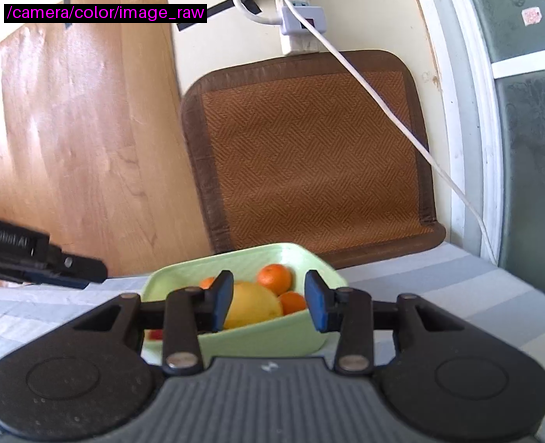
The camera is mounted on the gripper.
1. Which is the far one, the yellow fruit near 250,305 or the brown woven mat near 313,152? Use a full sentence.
In terms of distance to the camera, between the yellow fruit near 250,305 and the brown woven mat near 313,152 the larger belongs to the brown woven mat.
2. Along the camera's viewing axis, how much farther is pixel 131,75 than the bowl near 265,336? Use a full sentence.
The front-to-back separation from the bowl near 265,336 back to pixel 131,75 is 210 millimetres.
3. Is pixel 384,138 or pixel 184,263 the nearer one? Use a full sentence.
From the camera's viewpoint, the closer of pixel 384,138 and pixel 184,263 is pixel 184,263.
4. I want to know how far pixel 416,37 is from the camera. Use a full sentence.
From where the picture was taken, pixel 416,37 is about 397 millimetres away.
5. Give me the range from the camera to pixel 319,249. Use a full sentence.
Relative to the camera, pixel 319,249 sits at a depth of 451 millimetres.
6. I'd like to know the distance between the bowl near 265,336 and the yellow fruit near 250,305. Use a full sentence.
The yellow fruit near 250,305 lies at a distance from the bowl near 265,336 of about 33 millimetres.
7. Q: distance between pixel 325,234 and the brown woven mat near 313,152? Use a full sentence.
distance from pixel 325,234 to the brown woven mat near 313,152 is roughly 130 millimetres
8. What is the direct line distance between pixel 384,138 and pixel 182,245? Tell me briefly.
Straight-line distance, pixel 384,138 to pixel 182,245: 374 millimetres.
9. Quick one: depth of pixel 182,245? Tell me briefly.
From the lens, pixel 182,245 is about 473 millimetres away.
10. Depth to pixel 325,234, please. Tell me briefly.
The scene depth at pixel 325,234 is 454 millimetres.
